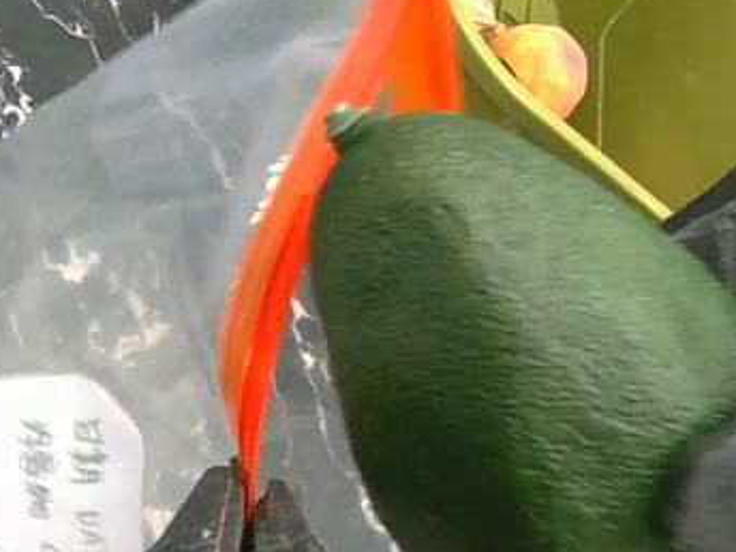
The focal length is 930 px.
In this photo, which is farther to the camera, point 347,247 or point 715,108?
point 715,108

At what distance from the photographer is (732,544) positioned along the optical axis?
11.2 centimetres

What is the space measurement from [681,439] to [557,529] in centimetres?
1.8

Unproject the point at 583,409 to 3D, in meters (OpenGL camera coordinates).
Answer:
(0.025, -0.016, -0.114)

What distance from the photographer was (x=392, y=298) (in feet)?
0.397

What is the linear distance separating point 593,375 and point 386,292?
0.028 metres

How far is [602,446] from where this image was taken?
114 mm

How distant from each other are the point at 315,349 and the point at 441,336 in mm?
406

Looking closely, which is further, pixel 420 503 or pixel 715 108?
pixel 715 108

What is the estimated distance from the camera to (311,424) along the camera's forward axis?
497 millimetres

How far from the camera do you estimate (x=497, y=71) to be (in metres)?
0.423

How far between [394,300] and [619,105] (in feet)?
2.051

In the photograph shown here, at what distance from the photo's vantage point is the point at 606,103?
720mm

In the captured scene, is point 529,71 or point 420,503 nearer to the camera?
point 420,503

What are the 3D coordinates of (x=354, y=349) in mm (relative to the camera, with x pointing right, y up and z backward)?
(-2, -10, -125)

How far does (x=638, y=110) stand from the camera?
2.253 feet

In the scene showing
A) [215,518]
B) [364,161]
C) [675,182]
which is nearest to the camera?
[215,518]

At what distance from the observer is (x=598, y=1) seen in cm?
77.1

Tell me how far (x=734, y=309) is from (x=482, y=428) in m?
0.039

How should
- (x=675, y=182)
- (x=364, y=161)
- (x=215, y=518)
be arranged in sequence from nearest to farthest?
(x=215, y=518)
(x=364, y=161)
(x=675, y=182)

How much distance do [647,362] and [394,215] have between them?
3.6 cm

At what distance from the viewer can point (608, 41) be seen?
756 millimetres

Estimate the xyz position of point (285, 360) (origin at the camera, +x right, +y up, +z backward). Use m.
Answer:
(-0.046, -0.047, -0.502)
